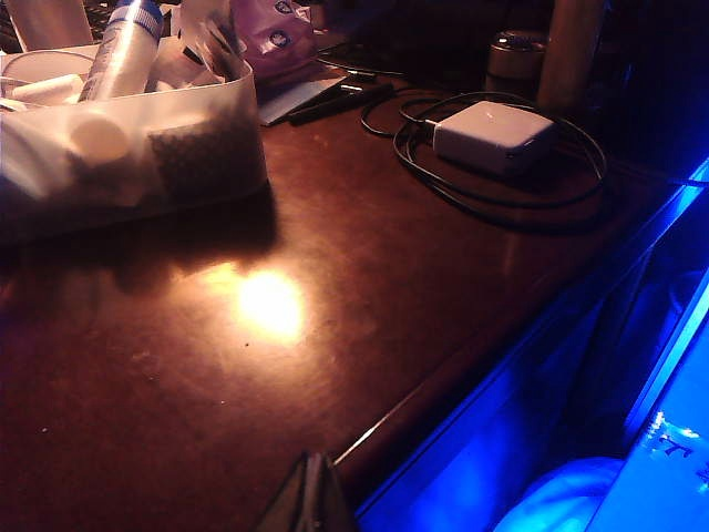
Judging by depth only, is point [52, 294] nearer to the viewer than point [433, 135]?
Yes

Judging by depth only, is point [650, 427] nearer to the viewer than point [523, 265]?
No

Judging by depth only, is point [74, 246] nearer to the viewer than point [378, 308]?
No

In this picture, how far from the camera is point [9, 270]?
31.6cm

I'd like to know the distance between point [650, 427] and point [9, 270].
46.3cm

Report the point-to-point distance between point [523, 265] and point [52, 294].
28.6cm

distance from point [74, 246] to point [433, 135]?
30.2cm

